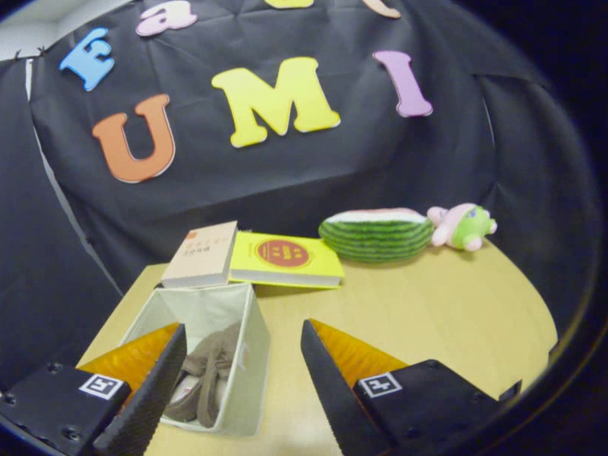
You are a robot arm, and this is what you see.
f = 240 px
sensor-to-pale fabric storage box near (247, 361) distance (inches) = 11
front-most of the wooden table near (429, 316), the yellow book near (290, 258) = wooden table
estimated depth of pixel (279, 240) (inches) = 26
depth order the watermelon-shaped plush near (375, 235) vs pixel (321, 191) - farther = pixel (321, 191)
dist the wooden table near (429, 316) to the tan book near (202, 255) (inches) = 22
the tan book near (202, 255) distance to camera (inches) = 22
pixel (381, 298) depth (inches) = 20
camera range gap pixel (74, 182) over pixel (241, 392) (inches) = 16
